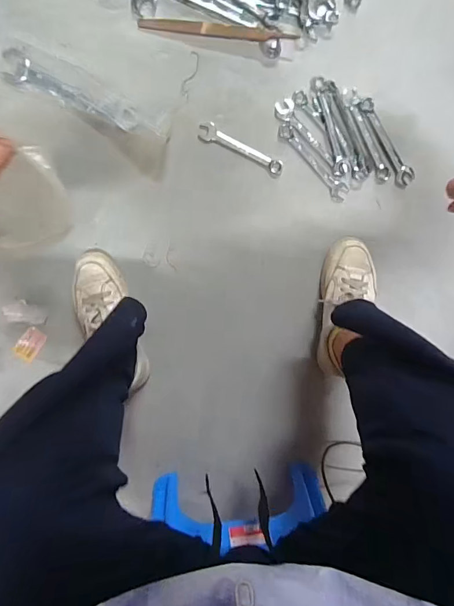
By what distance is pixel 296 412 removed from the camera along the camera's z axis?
2.194 feet

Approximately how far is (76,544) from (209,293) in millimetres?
416

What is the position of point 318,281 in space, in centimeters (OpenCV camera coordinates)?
(16.0, -3.8, 64.9)

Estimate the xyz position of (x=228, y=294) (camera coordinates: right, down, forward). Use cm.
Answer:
(0.3, -1.5, 66.0)

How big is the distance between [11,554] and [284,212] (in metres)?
0.551

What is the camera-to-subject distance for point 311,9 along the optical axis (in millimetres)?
570

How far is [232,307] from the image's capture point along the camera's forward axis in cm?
66.3

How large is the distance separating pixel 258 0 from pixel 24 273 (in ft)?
1.847

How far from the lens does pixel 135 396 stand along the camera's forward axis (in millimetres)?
655

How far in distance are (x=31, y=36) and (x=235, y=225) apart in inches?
16.50

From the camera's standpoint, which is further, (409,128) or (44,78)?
(409,128)

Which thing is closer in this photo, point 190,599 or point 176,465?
point 190,599

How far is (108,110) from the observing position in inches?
22.38

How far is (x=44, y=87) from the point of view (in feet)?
1.901

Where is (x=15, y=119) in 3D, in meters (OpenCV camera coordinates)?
(-0.330, -0.286, 0.583)

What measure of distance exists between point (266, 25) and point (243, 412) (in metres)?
0.627

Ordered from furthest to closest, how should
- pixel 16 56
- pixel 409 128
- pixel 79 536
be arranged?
pixel 409 128
pixel 16 56
pixel 79 536

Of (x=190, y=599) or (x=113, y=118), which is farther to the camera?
(x=113, y=118)

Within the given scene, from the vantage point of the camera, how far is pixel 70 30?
0.569m

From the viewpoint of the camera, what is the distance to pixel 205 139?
0.603 meters

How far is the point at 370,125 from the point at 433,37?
0.618ft

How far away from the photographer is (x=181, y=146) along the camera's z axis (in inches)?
23.77

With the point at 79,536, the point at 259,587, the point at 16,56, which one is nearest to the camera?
the point at 259,587
